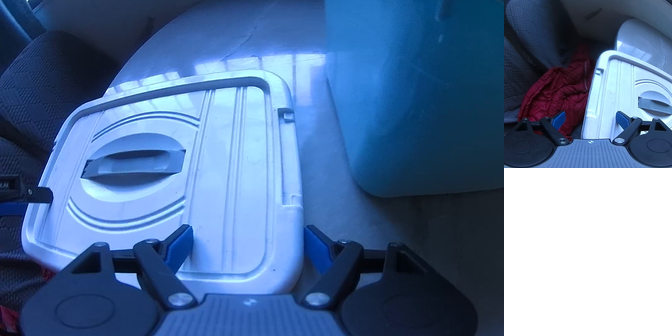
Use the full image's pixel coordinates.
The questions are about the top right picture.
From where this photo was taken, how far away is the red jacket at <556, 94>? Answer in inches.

15.5 in

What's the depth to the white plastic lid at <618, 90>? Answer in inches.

6.3 in

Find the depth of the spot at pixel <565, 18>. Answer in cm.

50.5 cm

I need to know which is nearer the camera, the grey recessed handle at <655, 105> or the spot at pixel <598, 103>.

the spot at pixel <598, 103>

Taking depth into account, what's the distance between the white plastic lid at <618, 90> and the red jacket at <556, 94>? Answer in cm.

30.0 cm

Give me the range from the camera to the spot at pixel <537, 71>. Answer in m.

0.393 m

